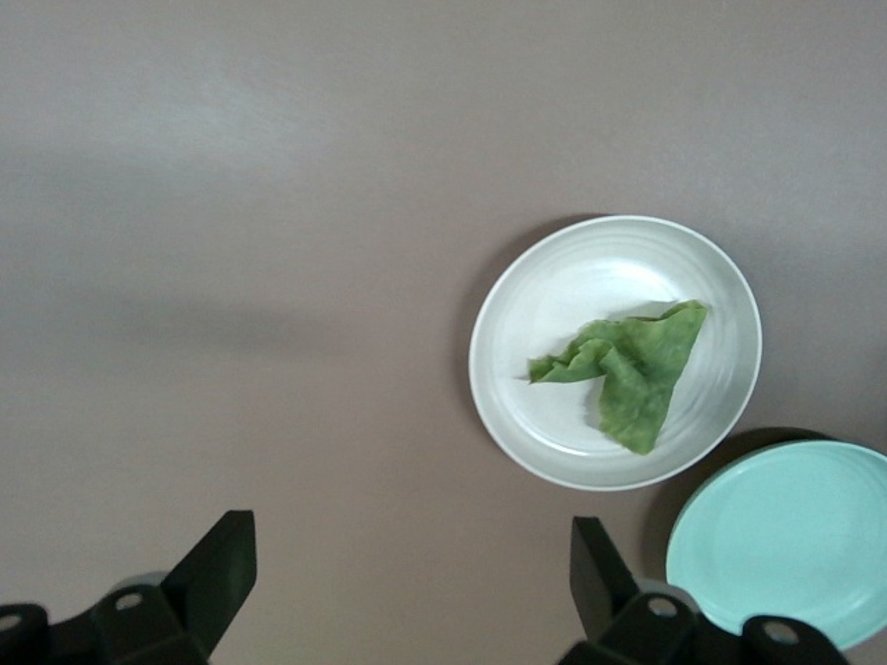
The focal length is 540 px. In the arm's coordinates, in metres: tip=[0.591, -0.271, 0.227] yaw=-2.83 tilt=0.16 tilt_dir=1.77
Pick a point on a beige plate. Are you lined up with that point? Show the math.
Beige plate: at (553, 298)
Going straight down, the gripper lands at: (439, 344)
Offset right in the image ≈ 0.081 m
Offset up in the image ≈ 0.035 m
Image right, in the arm's axes = (cos(yaw), sin(yaw)) = (cos(-2.83), sin(-2.83)) = (-0.952, -0.307)
Image up, in the arm's axes = (-sin(yaw), cos(yaw)) = (0.307, -0.952)
Move = offset right × image right + offset up × image up = 0.081 × (-0.952, -0.307) + 0.035 × (0.307, -0.952) = (-0.066, -0.058) m
Goal = tip + move = (0.591, -0.271) + (-0.066, -0.058) = (0.525, -0.329) m
Length of the move = √((-0.066)² + (-0.058)²) = 0.088 m
Lined up (within 0.02 m)? 0.088 ≥ 0.02, so no
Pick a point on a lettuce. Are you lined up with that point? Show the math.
Lettuce: at (625, 370)
Going straight down, the gripper lands at: (439, 344)
Offset right in the image ≈ 0.127 m
Offset up in the image ≈ -0.011 m
Image right, in the arm's axes = (cos(yaw), sin(yaw)) = (cos(-2.83), sin(-2.83)) = (-0.952, -0.307)
Image up, in the arm's axes = (-sin(yaw), cos(yaw)) = (0.307, -0.952)
Move = offset right × image right + offset up × image up = 0.127 × (-0.952, -0.307) + (-0.011) × (0.307, -0.952) = (-0.124, -0.029) m
Goal = tip + move = (0.591, -0.271) + (-0.124, -0.029) = (0.467, -0.300) m
Length of the move = √((-0.124)² + (-0.029)²) = 0.127 m
Lined up (within 0.02 m)? 0.127 ≥ 0.02, so no
